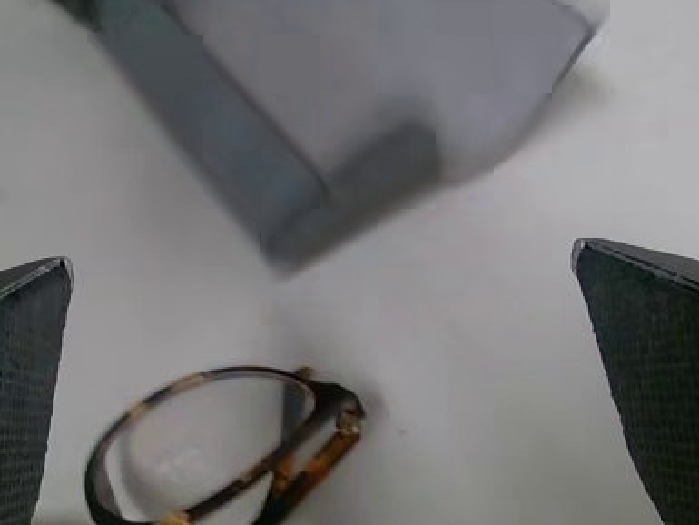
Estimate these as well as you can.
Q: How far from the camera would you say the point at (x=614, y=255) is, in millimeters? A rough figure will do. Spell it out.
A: Ninety-seven millimetres
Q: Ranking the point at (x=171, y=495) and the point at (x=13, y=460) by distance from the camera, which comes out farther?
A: The point at (x=171, y=495)
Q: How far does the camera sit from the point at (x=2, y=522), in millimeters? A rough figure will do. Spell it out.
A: Seventy millimetres
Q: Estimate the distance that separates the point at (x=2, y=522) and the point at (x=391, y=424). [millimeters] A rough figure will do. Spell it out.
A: One hundred twenty millimetres
